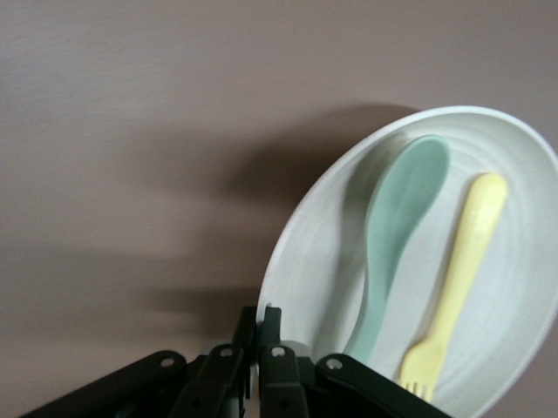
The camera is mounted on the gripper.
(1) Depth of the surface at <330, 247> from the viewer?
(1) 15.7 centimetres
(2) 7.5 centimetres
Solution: (1)
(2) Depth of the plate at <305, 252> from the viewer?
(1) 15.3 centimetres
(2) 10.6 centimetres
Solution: (1)
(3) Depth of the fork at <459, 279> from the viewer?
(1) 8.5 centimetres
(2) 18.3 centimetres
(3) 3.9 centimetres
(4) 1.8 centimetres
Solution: (2)
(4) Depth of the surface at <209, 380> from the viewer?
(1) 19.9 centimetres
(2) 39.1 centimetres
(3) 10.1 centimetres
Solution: (3)
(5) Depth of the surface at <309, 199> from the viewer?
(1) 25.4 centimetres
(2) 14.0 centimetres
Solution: (2)
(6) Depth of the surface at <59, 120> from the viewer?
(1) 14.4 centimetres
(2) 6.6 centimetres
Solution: (1)
